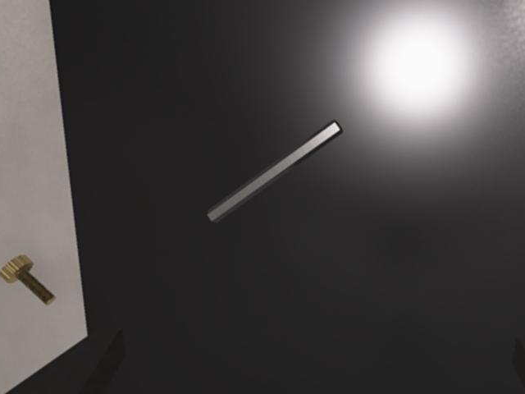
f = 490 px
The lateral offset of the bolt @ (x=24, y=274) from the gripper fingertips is 12.2 cm left.
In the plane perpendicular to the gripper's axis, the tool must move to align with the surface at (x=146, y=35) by 6.4 cm left and 5.6 cm up.
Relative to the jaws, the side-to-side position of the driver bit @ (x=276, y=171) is 1.6 cm left.
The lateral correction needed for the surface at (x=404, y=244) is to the right.
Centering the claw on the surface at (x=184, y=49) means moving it 5.0 cm left and 5.1 cm up.
